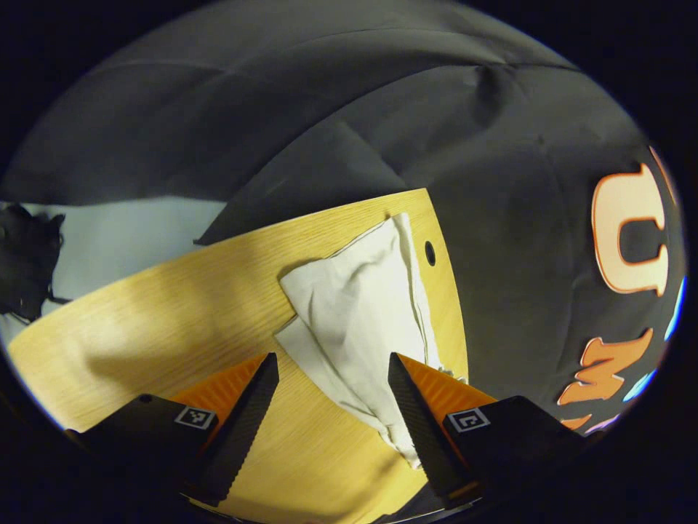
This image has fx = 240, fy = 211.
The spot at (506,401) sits 6.5cm from the camera.
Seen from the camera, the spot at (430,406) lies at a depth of 8.1cm.
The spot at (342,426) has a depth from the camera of 22.1cm.
